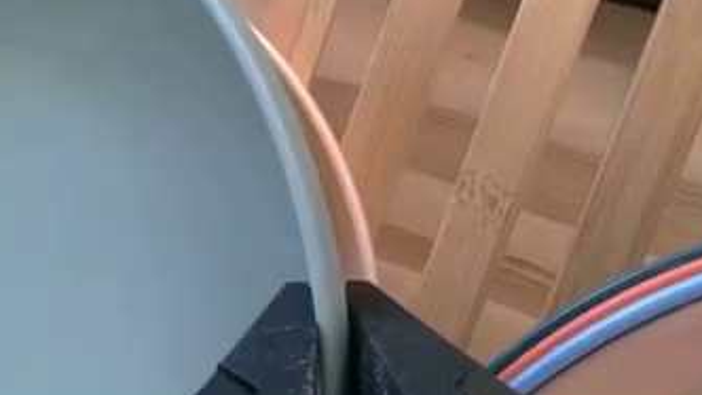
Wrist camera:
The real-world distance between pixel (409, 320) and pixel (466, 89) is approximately 24 cm.
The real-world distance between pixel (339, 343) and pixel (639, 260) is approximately 9 cm.
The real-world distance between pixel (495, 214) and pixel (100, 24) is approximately 9 cm.
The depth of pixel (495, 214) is 16 cm.
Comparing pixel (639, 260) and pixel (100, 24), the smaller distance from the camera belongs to pixel (100, 24).
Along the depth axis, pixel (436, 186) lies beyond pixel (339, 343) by 24 cm.
